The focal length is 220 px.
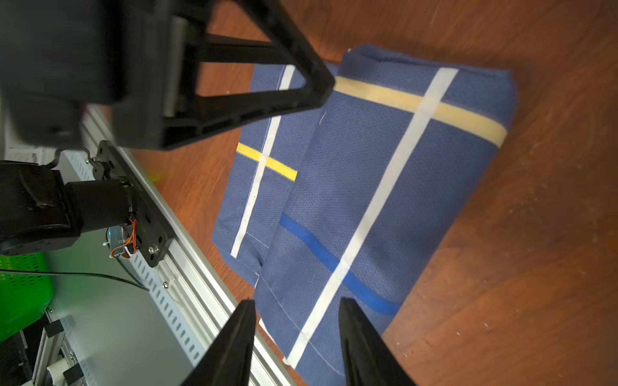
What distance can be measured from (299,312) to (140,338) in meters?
0.332

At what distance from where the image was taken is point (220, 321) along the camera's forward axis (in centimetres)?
26.0

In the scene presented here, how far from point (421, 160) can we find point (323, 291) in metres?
0.105

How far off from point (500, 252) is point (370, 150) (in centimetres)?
10.5

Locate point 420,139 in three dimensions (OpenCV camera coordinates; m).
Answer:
(0.066, -0.026, 0.119)

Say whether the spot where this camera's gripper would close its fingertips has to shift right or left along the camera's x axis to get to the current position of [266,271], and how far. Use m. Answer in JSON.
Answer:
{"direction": "left", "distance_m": 0.030}

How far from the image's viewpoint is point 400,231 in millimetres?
130

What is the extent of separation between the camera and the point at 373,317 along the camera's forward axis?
141mm

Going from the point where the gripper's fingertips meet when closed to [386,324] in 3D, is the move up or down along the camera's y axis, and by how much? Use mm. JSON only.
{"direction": "down", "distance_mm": 32}

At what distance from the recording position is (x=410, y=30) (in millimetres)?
145

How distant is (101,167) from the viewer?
316mm

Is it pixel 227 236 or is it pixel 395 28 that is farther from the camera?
pixel 227 236

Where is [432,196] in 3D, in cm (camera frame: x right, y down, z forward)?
(7.4, 0.3, 12.1)

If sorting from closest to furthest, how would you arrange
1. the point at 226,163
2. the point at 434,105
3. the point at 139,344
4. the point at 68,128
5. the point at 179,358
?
the point at 68,128 < the point at 434,105 < the point at 226,163 < the point at 179,358 < the point at 139,344

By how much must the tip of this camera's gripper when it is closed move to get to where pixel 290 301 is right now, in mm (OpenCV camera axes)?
(-9, 32, 79)

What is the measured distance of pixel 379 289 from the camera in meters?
0.138

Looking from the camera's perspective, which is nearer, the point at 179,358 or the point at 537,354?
the point at 537,354

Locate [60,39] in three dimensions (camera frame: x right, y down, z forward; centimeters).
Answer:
(-6.3, -3.7, 5.7)

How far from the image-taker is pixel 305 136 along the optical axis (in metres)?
0.179

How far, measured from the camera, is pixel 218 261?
0.830 ft

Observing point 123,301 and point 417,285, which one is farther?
point 123,301

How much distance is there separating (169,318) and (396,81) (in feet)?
1.226

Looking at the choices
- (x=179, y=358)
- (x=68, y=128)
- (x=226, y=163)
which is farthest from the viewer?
(x=179, y=358)

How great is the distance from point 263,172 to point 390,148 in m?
0.116

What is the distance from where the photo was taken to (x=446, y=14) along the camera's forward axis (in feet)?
0.446

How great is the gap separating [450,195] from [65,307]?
71.9cm

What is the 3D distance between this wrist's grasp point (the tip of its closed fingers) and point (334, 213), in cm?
6.8
